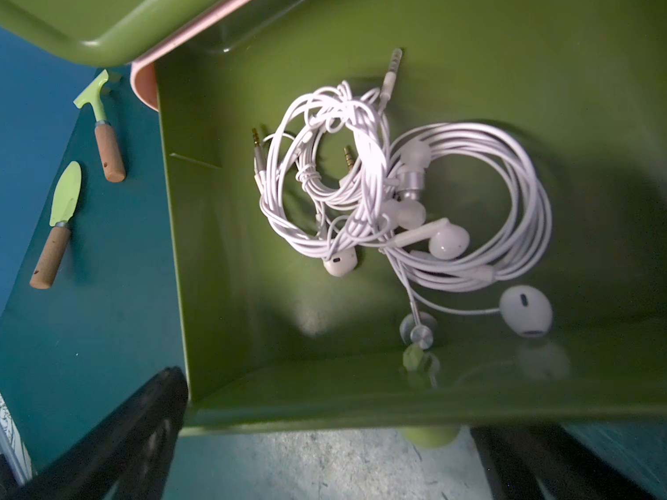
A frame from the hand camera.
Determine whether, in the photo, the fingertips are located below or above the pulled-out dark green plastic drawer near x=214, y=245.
In the photo, the fingertips are below the pulled-out dark green plastic drawer near x=214, y=245.
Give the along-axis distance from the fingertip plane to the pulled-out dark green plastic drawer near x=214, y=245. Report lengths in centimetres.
Around 7.4 centimetres to go.
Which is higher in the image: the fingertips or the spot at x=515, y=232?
In the image, the spot at x=515, y=232 appears higher than the fingertips.
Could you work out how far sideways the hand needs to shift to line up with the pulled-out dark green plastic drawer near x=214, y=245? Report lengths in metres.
From here, 0.055 metres to the left.
